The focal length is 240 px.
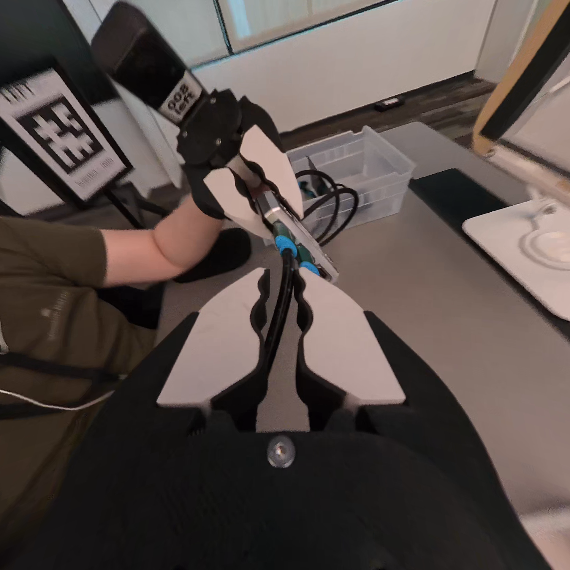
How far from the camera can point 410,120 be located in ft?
7.507

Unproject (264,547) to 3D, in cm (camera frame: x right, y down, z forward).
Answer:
(-0.3, 4.2, 3.9)

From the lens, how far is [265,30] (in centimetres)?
209.3

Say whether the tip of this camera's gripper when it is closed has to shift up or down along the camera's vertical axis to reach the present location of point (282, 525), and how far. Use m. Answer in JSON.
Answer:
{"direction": "down", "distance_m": 0.048}

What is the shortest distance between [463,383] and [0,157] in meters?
2.023

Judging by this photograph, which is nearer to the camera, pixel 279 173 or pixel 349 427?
pixel 349 427

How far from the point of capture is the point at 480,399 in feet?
0.927

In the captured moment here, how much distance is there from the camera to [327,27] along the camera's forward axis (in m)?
2.115

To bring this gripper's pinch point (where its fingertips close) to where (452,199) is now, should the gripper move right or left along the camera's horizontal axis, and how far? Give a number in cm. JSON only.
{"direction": "right", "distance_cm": 34.3}

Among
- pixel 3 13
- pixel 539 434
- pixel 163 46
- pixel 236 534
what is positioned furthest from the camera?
pixel 3 13

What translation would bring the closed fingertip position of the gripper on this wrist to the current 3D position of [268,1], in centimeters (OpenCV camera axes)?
(-13.3, -234.0, 183.4)

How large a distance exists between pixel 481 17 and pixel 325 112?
1.599 meters

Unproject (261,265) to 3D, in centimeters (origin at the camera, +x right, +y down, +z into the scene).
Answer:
(-4.7, -3.9, 48.9)

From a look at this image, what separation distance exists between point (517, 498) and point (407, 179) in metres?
0.444

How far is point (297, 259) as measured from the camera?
16.9cm

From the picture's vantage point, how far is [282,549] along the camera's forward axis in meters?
0.038

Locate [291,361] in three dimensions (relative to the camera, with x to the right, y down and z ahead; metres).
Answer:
(0.009, 0.115, 0.357)

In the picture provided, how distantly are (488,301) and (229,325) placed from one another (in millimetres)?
411

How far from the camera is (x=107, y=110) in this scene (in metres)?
2.017

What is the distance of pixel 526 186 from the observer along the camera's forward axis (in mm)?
467

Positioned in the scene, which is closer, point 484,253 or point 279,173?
point 279,173

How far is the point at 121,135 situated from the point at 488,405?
2984 mm

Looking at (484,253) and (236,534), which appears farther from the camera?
(484,253)

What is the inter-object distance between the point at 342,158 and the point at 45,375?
0.672m

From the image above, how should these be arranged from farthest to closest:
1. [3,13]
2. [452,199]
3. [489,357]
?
[3,13] > [452,199] > [489,357]

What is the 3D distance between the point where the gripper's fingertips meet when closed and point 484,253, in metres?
0.423

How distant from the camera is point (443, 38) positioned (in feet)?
7.624
